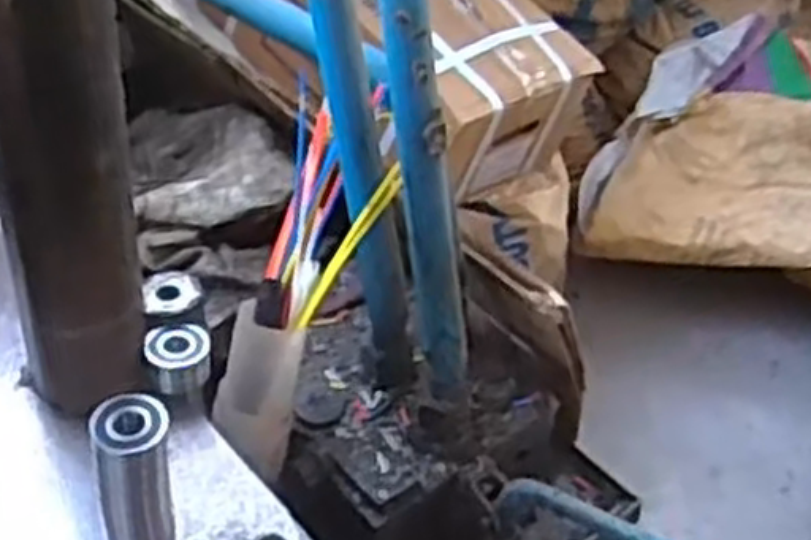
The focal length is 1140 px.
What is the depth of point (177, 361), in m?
0.625
